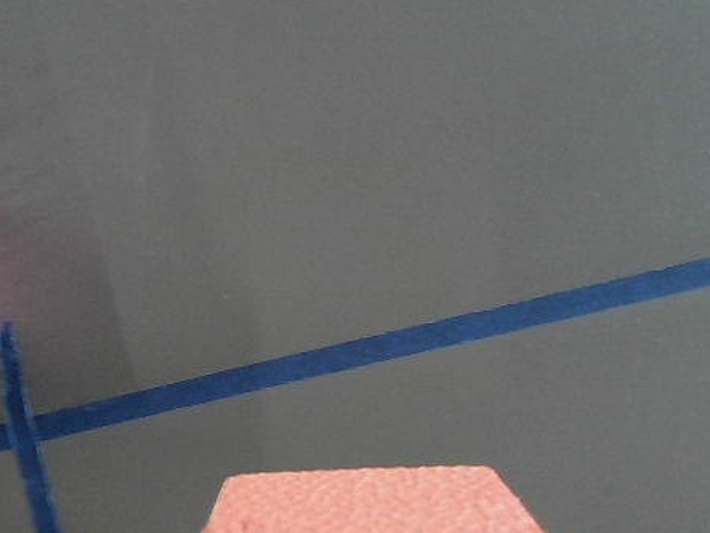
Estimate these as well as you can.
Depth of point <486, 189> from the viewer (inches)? 10.7 inches
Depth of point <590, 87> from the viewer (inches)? 10.7 inches
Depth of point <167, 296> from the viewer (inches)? 10.7 inches
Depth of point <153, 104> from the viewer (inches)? 10.8 inches
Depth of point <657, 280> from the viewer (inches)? 10.6 inches
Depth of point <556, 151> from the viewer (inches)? 10.7 inches
